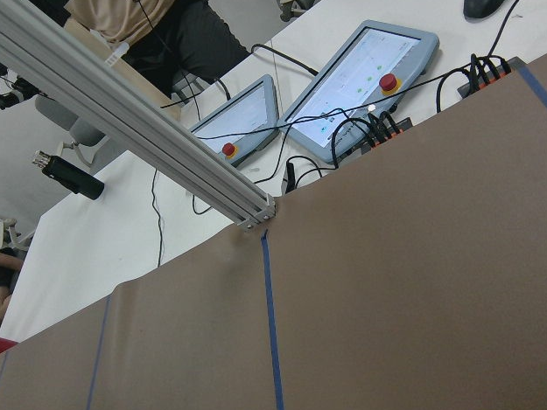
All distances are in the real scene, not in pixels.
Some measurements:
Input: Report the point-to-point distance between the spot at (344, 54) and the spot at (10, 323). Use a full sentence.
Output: The distance from the spot at (344, 54) to the spot at (10, 323) is 1.31 m.
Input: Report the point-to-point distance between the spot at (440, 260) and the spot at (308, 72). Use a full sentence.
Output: The distance from the spot at (440, 260) to the spot at (308, 72) is 0.65 m.
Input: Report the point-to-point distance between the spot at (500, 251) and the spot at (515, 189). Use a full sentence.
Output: The distance from the spot at (500, 251) to the spot at (515, 189) is 0.07 m.
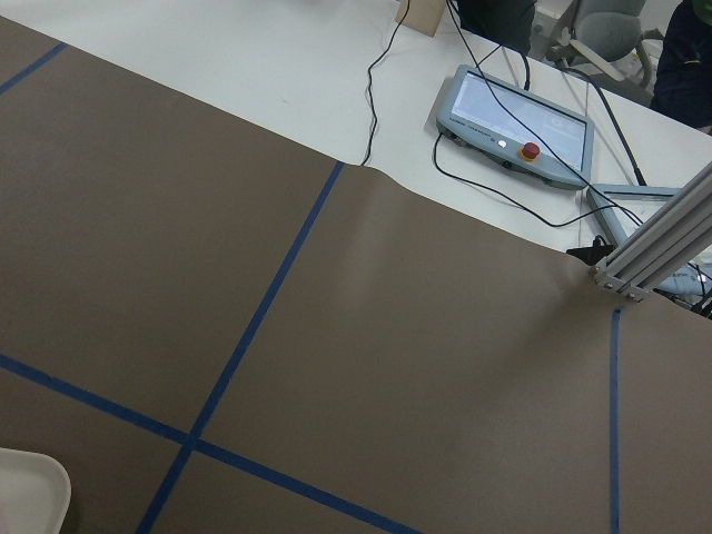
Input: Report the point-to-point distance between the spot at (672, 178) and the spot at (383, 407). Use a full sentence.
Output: The distance from the spot at (672, 178) to the spot at (383, 407) is 0.88 m.
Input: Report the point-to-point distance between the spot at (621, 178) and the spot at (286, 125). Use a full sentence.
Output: The distance from the spot at (621, 178) to the spot at (286, 125) is 0.65 m.
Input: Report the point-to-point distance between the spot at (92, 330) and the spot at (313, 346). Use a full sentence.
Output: The distance from the spot at (92, 330) to the spot at (313, 346) is 0.20 m.
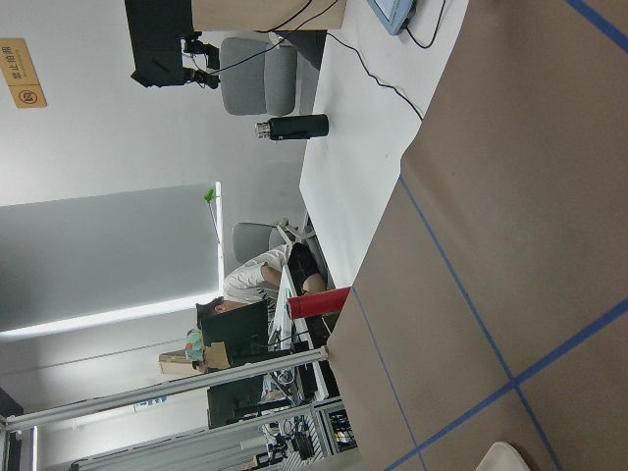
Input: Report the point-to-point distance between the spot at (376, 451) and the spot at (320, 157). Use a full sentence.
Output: The distance from the spot at (376, 451) to the spot at (320, 157) is 0.91 m.
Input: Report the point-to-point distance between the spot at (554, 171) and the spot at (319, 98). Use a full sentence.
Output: The distance from the spot at (554, 171) to the spot at (319, 98) is 1.07 m.
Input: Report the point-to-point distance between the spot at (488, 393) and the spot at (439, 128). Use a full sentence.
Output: The distance from the spot at (488, 393) to the spot at (439, 128) is 0.41 m.
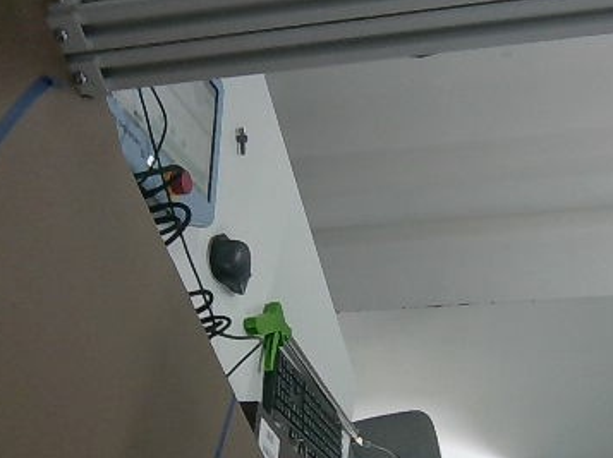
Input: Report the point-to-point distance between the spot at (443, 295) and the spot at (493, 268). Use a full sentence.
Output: The distance from the spot at (443, 295) to the spot at (493, 268) is 0.19 m.
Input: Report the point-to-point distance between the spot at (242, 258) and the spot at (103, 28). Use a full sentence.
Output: The distance from the spot at (242, 258) to the spot at (103, 28) is 0.57 m.
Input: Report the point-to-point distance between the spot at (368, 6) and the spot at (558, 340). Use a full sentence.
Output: The distance from the spot at (368, 6) to the spot at (558, 340) is 2.12 m.
